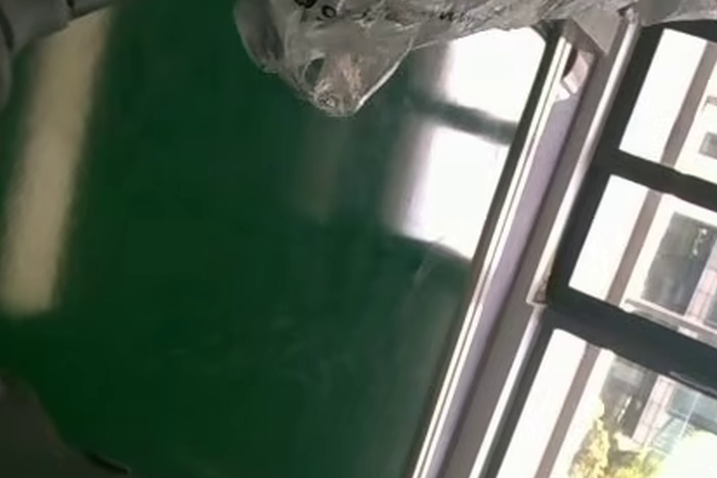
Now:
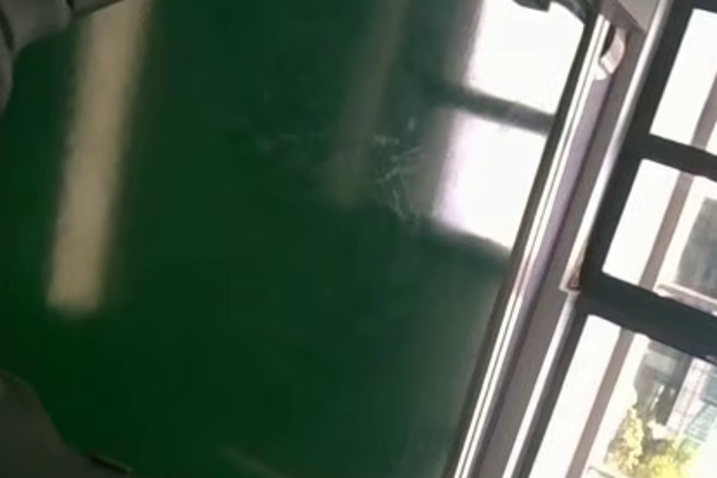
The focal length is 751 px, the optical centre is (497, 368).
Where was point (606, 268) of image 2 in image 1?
[573, 282]
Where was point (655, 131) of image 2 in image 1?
[624, 147]
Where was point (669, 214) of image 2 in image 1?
[637, 230]
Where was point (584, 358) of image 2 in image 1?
[549, 371]
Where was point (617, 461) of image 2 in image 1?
[582, 472]
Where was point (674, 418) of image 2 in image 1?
[640, 430]
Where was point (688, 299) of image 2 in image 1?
[654, 315]
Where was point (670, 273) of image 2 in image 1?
[638, 288]
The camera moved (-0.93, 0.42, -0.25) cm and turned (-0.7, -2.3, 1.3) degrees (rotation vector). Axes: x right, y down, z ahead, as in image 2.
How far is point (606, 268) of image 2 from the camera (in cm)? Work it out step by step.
In image 1: (573, 282)
Lens distortion: small
Without the rotation = (573, 282) rotated by (0.7, 2.3, -1.3) degrees = (602, 270)
Shift in x = 602 - 606 = -4 px, too small to triangulate
Depth ≈ 308.7 cm
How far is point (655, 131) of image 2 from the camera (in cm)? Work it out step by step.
In image 1: (624, 147)
Lens distortion: small
Without the rotation = (624, 147) rotated by (0.7, 2.3, -1.3) degrees = (651, 132)
Shift in x = 651 - 655 = -4 px, too small to triangulate
Depth ≈ 303.3 cm
